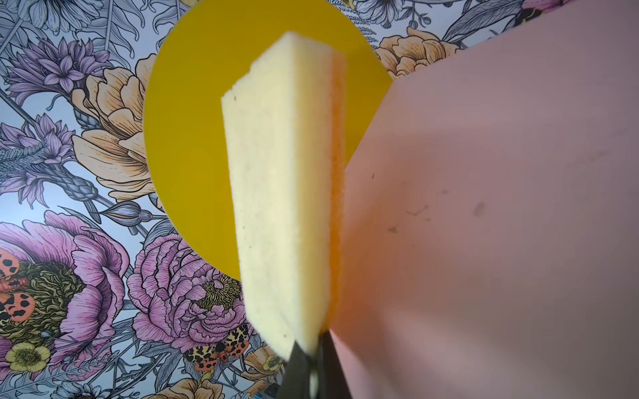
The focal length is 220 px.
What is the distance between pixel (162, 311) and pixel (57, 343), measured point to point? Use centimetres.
17.9 centimetres
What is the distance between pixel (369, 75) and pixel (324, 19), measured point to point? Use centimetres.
5.2 centimetres
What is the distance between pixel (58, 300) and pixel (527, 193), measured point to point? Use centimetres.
67.5 centimetres
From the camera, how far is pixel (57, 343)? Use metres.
0.435 metres
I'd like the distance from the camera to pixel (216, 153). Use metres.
0.138 metres
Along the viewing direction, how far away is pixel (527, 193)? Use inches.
3.2 inches
